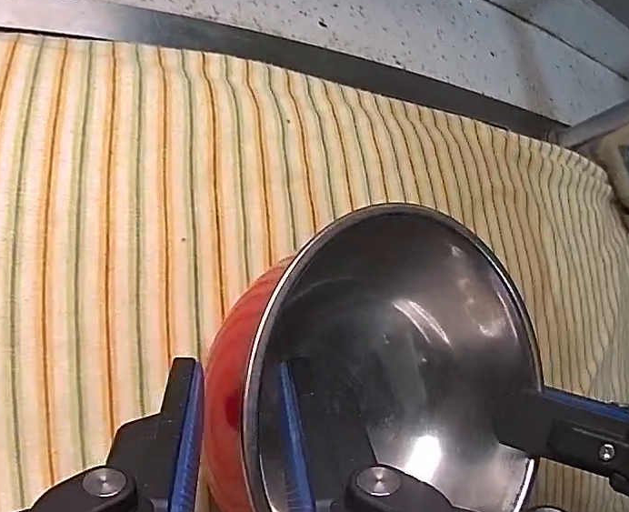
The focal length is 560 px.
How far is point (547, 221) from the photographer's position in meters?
0.290

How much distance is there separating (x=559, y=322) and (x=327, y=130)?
0.161 meters

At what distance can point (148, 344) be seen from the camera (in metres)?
0.159

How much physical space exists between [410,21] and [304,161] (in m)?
0.169

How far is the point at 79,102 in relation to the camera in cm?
16.4

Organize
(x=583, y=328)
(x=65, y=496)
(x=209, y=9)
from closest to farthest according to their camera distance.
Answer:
1. (x=65, y=496)
2. (x=209, y=9)
3. (x=583, y=328)

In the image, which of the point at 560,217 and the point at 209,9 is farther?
the point at 560,217

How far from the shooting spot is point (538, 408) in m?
0.157

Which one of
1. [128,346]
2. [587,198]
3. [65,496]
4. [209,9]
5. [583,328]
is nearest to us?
[65,496]

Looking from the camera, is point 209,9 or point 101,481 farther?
point 209,9

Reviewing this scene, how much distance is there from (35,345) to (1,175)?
0.052 meters

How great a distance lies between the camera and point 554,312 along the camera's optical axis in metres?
0.275

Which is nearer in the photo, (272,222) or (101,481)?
(101,481)

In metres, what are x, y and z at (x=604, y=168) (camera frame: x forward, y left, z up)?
(0.335, -0.196, 0.055)

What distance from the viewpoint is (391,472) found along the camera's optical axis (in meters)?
0.082

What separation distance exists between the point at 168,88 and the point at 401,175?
0.340 feet

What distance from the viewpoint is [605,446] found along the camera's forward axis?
14.0cm

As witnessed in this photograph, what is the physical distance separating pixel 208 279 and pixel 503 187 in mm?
170

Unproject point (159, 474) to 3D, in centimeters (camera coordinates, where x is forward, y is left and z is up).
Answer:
(8.2, 2.4, -3.5)

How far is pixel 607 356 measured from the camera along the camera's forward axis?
0.299 m

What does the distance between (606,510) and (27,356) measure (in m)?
0.319

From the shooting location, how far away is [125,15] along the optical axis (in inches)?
8.27

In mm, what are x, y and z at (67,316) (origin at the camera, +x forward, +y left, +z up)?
(147, 70, -18)
